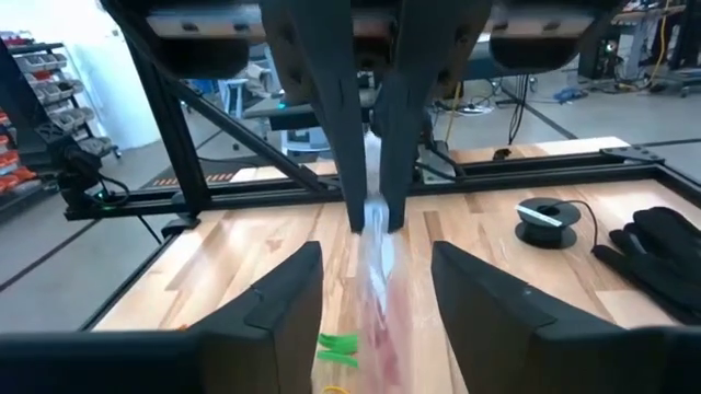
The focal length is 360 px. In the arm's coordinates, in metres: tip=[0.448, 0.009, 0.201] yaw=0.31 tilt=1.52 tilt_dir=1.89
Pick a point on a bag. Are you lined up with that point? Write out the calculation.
Bag: at (378, 275)
Going straight down, the gripper lands at: (385, 283)
Gap right in the picture ≈ -0.001 m
Gap up in the picture ≈ 0.003 m
Picture right, in the arm's axes = (cos(yaw), sin(yaw)) = (cos(0.31), sin(0.31)) = (0.952, 0.305)
Picture up, in the arm's axes = (-sin(yaw), cos(yaw)) = (-0.305, 0.952)
Move = gap right · picture right + gap up · picture up = -0.001 · (0.952, 0.305) + 0.003 · (-0.305, 0.952) = (-0.002, 0.003) m
Target = tip + move = (0.448, 0.009) + (-0.002, 0.003) = (0.446, 0.012) m
Distance to move = √((-0.002)² + 0.003²) = 0.004 m
Lined up (within 0.02 m)? 0.004 < 0.02, so yes
